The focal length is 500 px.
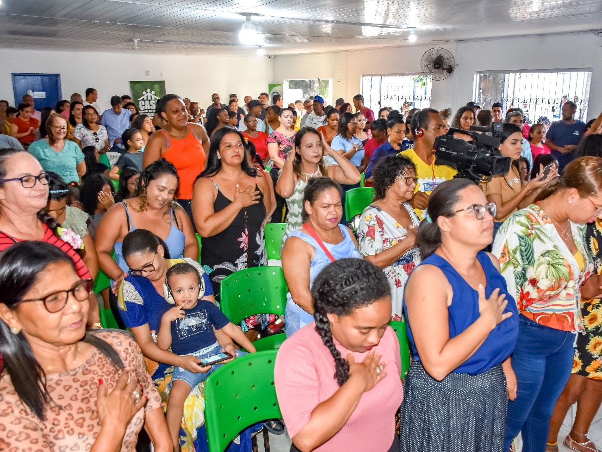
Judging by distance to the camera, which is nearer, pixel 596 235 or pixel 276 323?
pixel 596 235

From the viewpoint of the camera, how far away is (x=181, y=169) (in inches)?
154

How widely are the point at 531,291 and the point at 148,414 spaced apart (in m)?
1.64

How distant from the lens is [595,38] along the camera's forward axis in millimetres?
8736

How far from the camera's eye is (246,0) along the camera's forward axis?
6.10m

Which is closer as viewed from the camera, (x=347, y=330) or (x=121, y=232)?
(x=347, y=330)

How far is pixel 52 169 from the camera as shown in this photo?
4668 millimetres

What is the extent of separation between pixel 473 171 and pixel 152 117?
1376 centimetres

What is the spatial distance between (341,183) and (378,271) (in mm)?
2839

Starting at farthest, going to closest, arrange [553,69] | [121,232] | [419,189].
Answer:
1. [553,69]
2. [419,189]
3. [121,232]

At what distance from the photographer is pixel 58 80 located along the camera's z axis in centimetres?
1442

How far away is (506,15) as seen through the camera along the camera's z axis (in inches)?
274

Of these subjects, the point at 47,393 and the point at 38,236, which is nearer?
the point at 47,393

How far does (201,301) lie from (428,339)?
1.23 meters

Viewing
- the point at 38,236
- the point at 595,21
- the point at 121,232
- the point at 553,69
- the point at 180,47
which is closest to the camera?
the point at 38,236

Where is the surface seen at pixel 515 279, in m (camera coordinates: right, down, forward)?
(0.96, 0.24, 2.18)

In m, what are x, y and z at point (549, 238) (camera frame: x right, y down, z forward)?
(1.10, 0.05, 2.16)

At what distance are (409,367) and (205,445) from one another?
1072 mm

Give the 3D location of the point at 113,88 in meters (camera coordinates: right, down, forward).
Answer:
(-5.69, -4.19, 15.34)

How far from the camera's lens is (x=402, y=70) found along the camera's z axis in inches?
516

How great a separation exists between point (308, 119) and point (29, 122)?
5805 millimetres

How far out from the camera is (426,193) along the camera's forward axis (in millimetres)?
3482

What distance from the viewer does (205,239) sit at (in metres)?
3.17
